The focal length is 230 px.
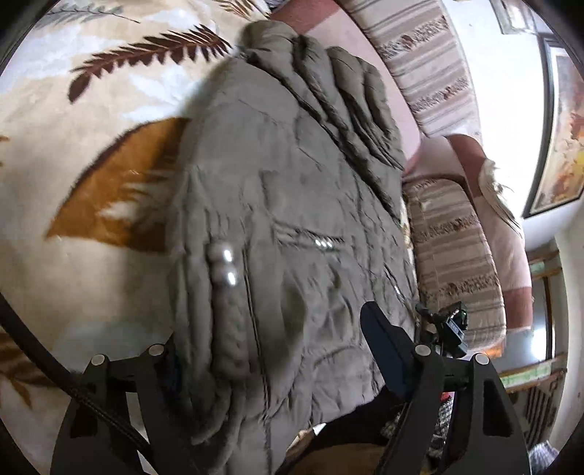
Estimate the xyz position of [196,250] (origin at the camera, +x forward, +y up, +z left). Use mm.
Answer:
(91, -3, 41)

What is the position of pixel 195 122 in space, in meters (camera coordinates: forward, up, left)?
(0.124, 0.081, 0.064)

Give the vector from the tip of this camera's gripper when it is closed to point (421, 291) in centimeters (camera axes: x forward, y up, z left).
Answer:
(58.3, -13.7, -47.8)

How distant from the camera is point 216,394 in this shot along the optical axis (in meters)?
0.075

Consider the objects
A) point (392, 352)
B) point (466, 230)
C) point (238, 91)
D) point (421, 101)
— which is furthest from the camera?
point (466, 230)

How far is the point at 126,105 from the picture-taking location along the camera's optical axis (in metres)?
0.105

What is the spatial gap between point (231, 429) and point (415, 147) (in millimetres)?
1003

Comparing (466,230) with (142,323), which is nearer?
(142,323)

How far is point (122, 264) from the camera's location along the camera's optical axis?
9.9 centimetres

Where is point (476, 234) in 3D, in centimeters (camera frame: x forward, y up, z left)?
(65.4, 3.7, -72.4)

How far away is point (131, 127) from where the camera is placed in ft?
0.360

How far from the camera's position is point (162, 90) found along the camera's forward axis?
13.3cm

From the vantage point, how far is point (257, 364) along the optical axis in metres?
0.095

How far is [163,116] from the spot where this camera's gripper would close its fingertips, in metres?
0.166

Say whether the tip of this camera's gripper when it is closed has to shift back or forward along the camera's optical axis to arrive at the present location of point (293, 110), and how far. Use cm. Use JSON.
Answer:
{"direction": "forward", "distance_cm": 9.8}

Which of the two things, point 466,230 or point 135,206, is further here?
point 466,230

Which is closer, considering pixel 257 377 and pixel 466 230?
pixel 257 377

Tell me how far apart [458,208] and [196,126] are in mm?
990

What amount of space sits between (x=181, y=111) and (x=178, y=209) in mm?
119

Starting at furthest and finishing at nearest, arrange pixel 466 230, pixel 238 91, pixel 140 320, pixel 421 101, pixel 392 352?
pixel 466 230 > pixel 421 101 > pixel 238 91 > pixel 140 320 > pixel 392 352

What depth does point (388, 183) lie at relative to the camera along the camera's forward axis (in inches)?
14.63

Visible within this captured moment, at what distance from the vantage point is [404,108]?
630 millimetres

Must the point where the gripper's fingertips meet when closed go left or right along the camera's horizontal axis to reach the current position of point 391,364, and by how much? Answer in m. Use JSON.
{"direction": "right", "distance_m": 0.039}

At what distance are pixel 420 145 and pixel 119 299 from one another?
1049 millimetres

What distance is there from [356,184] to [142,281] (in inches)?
12.33

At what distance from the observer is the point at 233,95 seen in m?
0.154
